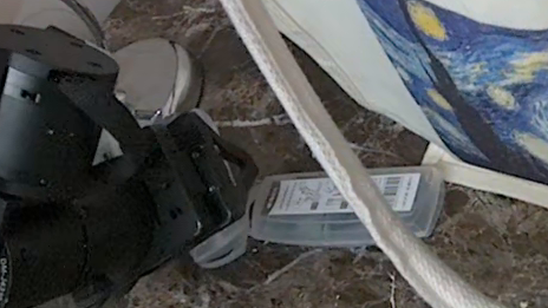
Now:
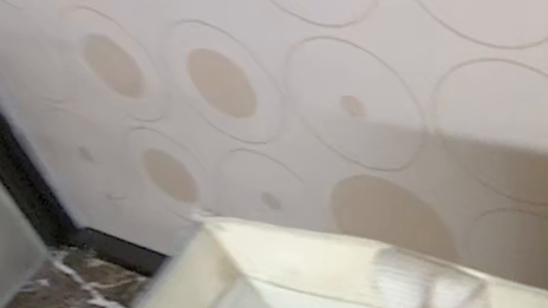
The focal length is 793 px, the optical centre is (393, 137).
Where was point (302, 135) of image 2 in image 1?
out of view
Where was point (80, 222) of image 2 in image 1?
out of view
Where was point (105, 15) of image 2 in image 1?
out of view
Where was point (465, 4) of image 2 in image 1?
out of view
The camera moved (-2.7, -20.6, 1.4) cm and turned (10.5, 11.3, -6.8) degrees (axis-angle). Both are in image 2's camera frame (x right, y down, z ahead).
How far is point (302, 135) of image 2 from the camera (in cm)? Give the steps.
Match in image 1: out of view, so can't triangulate
Estimated depth ≈ 54.6 cm
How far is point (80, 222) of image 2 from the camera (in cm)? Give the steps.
Match in image 1: out of view, so can't triangulate
Estimated depth ≈ 84.0 cm
